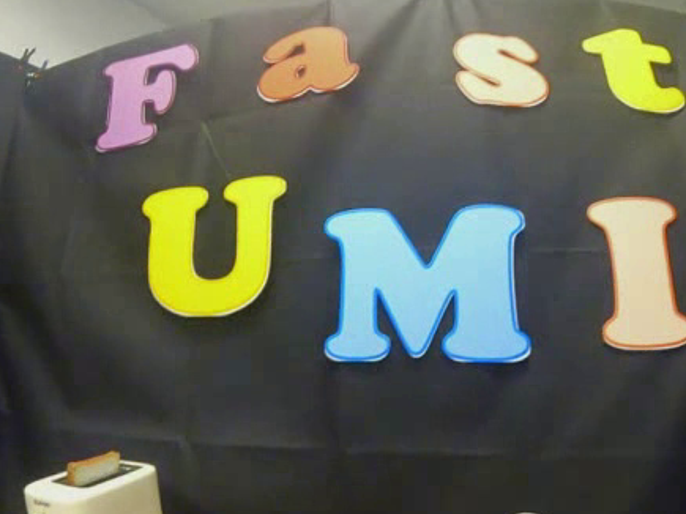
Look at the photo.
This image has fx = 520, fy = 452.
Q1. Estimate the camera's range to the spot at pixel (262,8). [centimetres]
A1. 113 cm, roughly.

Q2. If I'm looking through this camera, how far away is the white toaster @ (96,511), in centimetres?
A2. About 56 cm.

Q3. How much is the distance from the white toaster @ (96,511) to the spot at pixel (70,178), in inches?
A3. It's about 35 in.

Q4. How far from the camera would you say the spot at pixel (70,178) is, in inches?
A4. 44 in from the camera.

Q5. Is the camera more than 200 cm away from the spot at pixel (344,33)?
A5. no

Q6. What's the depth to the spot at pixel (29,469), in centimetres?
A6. Maybe 93 cm.

